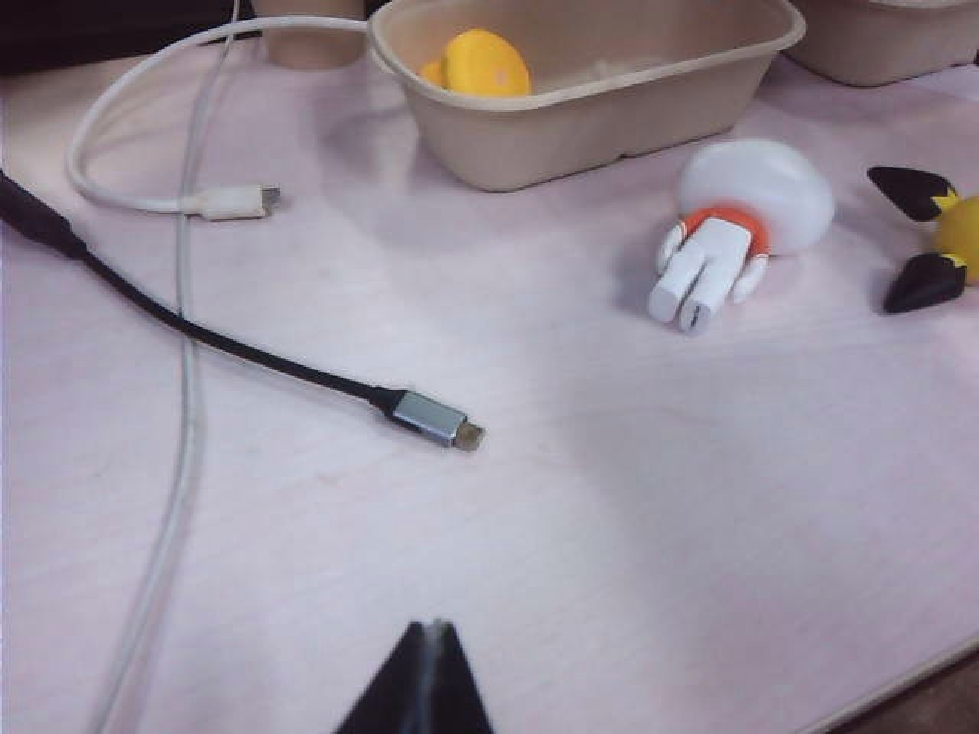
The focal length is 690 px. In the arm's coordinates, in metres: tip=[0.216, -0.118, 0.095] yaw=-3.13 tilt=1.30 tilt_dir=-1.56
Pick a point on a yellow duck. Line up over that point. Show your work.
Yellow duck: pixel (933, 279)
Where the gripper would land: below the image
Error right in the image ≈ 0.159 m
Error up in the image ≈ 0.158 m
Image right, in the arm's axes = (cos(yaw), sin(yaw)) = (cos(-3.13), sin(-3.13)) = (-1.000, -0.012)
Image up, in the arm's axes = (-sin(yaw), cos(yaw)) = (0.012, -1.000)
Move = error right × image right + error up × image up = 0.159 × (-1.000, -0.012) + 0.158 × (0.012, -1.000) = (-0.157, -0.160) m
Goal = tip + move = (0.216, -0.118) + (-0.157, -0.160) = (0.059, -0.278) m
Length of the move = √((-0.157)² + (-0.160)²) = 0.224 m
Lined up already (within 0.02 m)? 0.224 ≥ 0.02, so no
